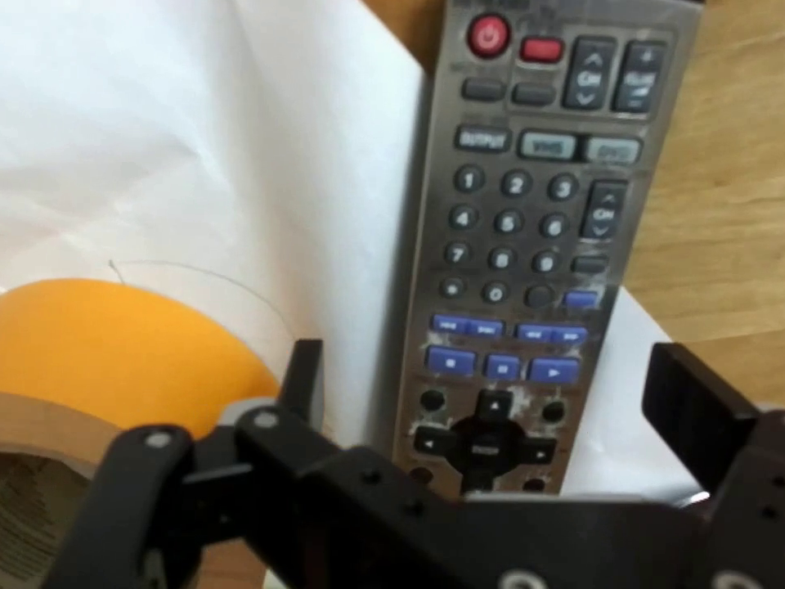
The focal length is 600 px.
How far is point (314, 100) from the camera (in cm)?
13.9
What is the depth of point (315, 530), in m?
0.096
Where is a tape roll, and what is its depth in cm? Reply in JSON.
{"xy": [82, 361], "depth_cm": 14.9}
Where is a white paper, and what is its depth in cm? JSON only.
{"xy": [155, 144], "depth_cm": 15.0}
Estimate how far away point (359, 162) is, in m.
0.145
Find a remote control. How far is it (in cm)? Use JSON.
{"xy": [558, 68], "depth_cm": 12.4}
